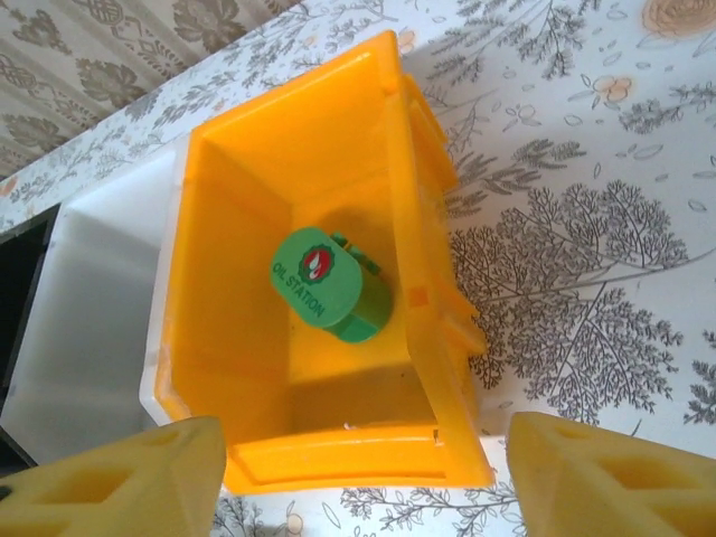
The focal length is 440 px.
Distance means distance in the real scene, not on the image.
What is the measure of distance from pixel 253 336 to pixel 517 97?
19.0 cm

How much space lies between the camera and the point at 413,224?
0.147 metres

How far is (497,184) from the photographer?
0.223 meters

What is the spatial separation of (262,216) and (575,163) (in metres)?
0.167

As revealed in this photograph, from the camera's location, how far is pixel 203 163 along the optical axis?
225 mm

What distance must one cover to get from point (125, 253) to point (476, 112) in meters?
0.255

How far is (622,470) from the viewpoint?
7.1cm

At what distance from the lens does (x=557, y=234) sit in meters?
0.199

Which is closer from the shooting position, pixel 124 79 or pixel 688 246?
pixel 688 246

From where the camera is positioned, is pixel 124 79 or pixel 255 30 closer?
pixel 255 30

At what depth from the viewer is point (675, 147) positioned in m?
0.187

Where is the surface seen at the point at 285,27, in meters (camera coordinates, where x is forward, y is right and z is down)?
(0.372, -0.065, -0.206)

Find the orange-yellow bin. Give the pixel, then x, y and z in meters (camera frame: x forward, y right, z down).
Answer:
[224,257], at (0.222, -0.070, -0.005)

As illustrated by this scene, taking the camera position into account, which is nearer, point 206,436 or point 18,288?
point 206,436

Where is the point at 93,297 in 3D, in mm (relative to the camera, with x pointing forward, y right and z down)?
(287, -177, 19)

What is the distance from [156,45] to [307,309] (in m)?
0.363

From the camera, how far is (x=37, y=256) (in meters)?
0.307

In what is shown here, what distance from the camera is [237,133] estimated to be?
224mm
